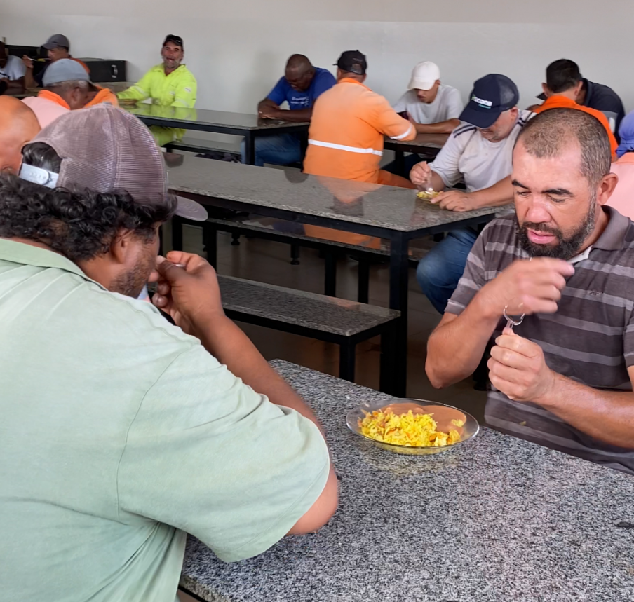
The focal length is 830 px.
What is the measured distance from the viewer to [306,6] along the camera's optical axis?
26.0 feet

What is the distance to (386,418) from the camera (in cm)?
149

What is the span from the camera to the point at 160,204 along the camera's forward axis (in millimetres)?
1175

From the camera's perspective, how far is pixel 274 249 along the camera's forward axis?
627 cm

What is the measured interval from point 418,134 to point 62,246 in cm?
507

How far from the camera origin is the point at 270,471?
0.95 metres

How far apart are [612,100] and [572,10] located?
3.74 ft

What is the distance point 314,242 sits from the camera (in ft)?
13.6

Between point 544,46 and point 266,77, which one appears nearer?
point 544,46

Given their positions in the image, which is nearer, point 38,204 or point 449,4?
point 38,204

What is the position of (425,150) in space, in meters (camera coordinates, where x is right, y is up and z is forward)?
(0.69, 0.96, 5.30)

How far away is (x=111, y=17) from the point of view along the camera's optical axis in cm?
979

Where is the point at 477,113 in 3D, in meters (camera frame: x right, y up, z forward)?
(0.76, 0.88, 3.92)

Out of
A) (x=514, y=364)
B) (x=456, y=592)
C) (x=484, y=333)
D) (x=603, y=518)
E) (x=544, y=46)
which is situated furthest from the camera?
(x=544, y=46)

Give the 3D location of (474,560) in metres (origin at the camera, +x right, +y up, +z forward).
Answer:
(0.21, -0.34, 1.08)

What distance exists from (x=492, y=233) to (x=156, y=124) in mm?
4762

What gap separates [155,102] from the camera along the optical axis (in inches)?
297

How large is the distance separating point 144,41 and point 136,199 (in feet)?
29.4

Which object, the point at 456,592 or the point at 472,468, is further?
the point at 472,468

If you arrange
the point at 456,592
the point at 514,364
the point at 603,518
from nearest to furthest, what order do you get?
the point at 456,592 → the point at 603,518 → the point at 514,364

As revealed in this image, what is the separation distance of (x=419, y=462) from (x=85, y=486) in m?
0.64

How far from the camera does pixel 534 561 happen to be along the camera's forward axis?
1086 millimetres

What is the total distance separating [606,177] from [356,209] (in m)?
1.61
